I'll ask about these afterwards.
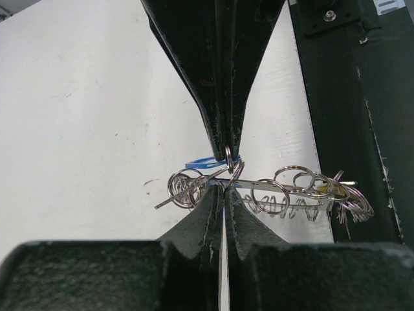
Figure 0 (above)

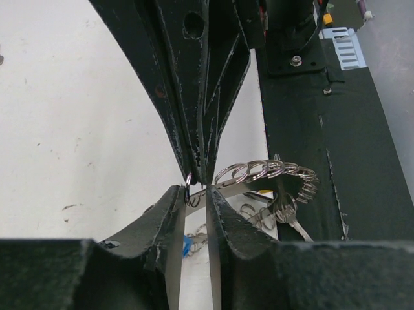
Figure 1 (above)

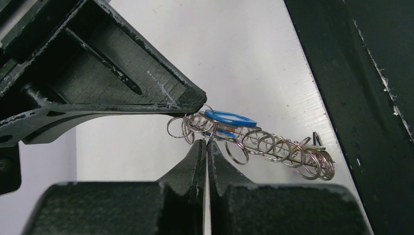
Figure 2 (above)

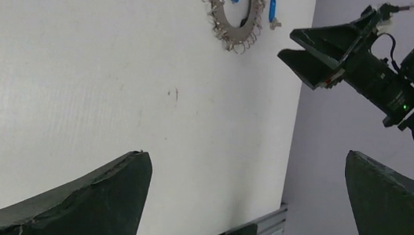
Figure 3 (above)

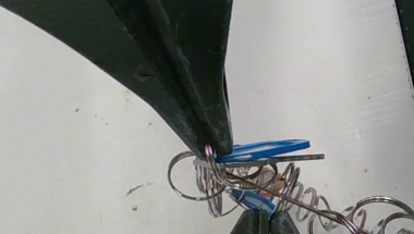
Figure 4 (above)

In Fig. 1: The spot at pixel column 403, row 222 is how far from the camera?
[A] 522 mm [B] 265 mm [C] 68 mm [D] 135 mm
[B]
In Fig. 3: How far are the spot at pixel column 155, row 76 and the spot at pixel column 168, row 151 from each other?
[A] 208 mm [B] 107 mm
[B]
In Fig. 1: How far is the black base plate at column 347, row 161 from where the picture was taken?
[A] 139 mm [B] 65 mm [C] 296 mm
[C]
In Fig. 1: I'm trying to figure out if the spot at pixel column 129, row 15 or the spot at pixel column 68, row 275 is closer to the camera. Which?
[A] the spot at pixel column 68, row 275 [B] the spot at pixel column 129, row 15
[A]
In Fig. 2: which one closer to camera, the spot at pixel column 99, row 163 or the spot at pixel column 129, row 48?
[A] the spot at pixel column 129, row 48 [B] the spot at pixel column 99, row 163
[A]
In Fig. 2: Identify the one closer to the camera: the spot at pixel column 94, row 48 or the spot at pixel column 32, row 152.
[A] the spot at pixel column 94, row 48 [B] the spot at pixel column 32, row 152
[A]
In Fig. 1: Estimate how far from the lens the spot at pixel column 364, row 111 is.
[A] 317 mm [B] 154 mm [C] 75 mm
[A]
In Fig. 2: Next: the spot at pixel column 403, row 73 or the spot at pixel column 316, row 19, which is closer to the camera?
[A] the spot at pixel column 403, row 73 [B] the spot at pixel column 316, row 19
[A]
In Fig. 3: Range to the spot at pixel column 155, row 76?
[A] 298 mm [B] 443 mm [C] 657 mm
[B]
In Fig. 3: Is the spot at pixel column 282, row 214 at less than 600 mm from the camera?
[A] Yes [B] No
[B]
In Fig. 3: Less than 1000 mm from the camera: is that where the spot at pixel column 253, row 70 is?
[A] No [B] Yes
[B]
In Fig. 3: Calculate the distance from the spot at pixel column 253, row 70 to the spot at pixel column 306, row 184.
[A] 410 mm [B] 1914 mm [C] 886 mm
[A]
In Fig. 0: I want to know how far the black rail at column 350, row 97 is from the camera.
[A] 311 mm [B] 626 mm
[A]
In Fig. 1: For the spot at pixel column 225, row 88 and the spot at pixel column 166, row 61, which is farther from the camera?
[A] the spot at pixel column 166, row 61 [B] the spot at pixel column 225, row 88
[B]
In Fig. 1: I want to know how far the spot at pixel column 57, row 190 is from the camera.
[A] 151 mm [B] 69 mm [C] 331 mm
[C]
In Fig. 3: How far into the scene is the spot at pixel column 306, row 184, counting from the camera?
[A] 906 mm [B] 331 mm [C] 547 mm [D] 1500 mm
[A]
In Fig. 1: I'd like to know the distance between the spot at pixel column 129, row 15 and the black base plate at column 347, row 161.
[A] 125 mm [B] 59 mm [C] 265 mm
[C]
